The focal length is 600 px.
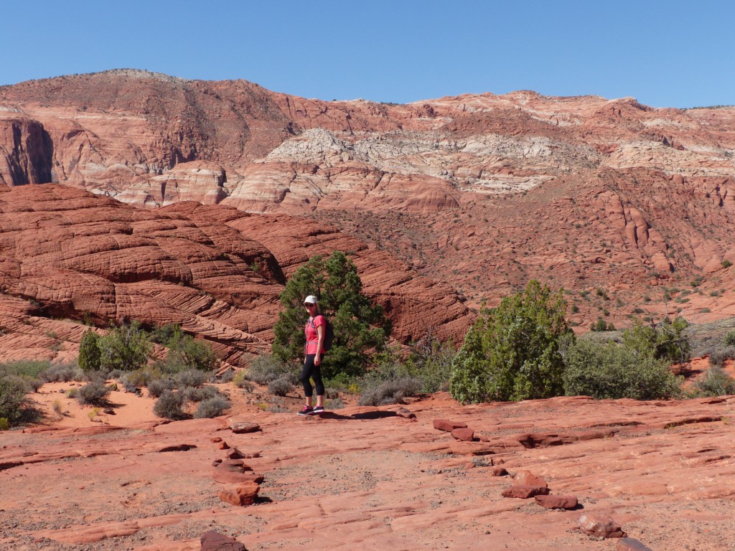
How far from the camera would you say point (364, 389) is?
1541 cm

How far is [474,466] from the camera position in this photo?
5.80 m

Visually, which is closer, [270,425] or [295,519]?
[295,519]

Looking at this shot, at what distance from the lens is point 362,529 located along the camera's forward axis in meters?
4.08

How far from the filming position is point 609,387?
12.7 meters

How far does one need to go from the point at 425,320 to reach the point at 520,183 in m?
48.7

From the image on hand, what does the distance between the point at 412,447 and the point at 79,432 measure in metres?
4.59

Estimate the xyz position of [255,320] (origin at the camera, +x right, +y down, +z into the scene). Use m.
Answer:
(-5.10, 2.05, 27.20)

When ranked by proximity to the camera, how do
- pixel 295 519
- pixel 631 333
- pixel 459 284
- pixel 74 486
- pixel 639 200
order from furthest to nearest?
pixel 639 200 > pixel 459 284 > pixel 631 333 > pixel 74 486 > pixel 295 519

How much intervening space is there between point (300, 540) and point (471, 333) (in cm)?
899

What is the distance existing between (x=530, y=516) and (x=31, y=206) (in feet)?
104

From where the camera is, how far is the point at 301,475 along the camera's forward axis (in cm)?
566

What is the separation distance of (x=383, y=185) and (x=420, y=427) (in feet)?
235

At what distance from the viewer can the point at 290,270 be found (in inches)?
1454

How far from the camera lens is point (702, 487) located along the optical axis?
4820 millimetres

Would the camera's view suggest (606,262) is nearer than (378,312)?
No

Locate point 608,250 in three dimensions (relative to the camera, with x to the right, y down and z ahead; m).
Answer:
(23.52, -2.42, 58.12)

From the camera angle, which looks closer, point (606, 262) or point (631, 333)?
point (631, 333)

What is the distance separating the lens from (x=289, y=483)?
5.39 metres

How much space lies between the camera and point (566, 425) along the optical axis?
7.49 m

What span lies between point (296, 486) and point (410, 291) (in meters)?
31.1

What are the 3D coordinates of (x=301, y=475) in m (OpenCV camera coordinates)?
(-0.62, 1.90, 5.66)

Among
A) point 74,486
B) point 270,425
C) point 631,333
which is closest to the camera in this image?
point 74,486
